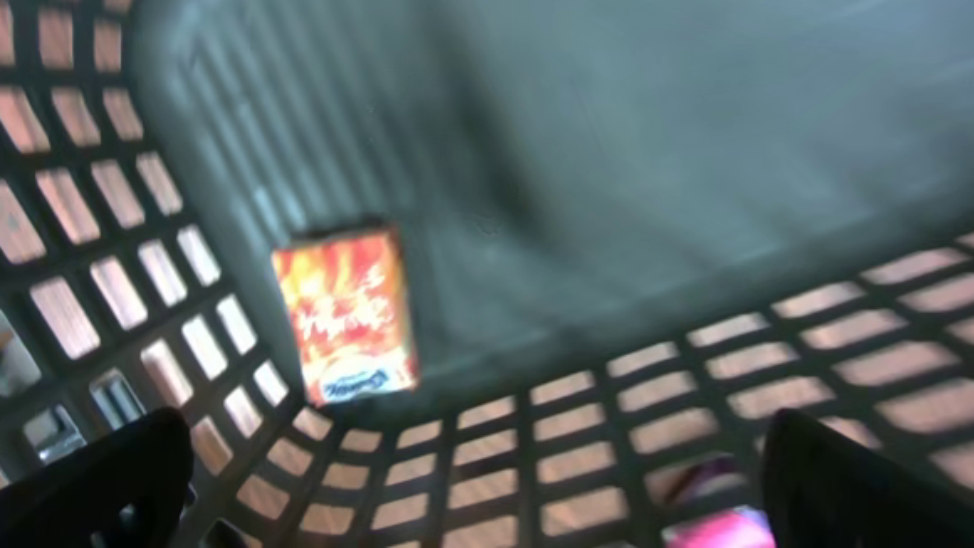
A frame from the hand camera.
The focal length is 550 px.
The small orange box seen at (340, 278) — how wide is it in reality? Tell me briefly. That'd be about 5.2 centimeters.
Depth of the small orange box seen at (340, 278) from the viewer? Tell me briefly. 23.7 centimeters from the camera.
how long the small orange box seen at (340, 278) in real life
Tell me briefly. 7.2 centimeters end to end.
